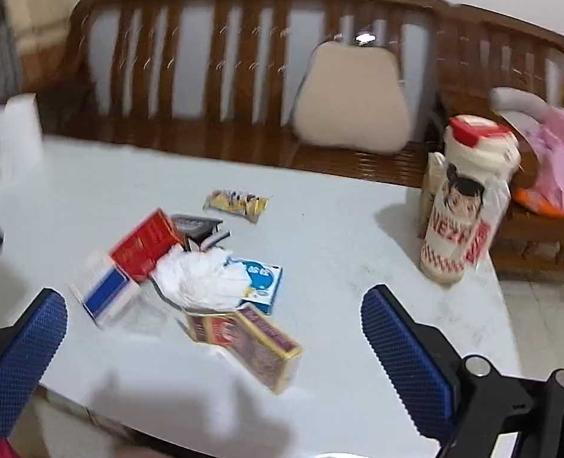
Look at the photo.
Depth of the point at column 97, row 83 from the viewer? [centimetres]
148.4
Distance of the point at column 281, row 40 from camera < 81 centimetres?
no
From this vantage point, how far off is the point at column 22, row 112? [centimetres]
54.1
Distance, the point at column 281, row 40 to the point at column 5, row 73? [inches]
45.1
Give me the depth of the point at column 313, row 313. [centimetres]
38.7
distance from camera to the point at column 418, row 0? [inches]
44.7
